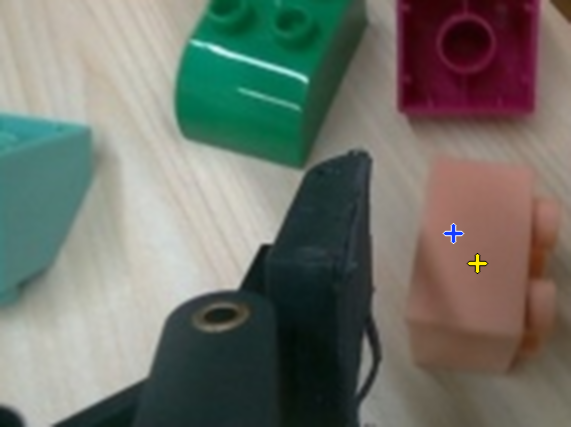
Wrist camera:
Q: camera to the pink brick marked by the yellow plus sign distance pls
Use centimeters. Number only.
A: 10.9
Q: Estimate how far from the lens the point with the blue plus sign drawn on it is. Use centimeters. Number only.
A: 11.2
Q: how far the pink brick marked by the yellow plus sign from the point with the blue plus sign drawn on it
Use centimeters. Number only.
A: 0.7
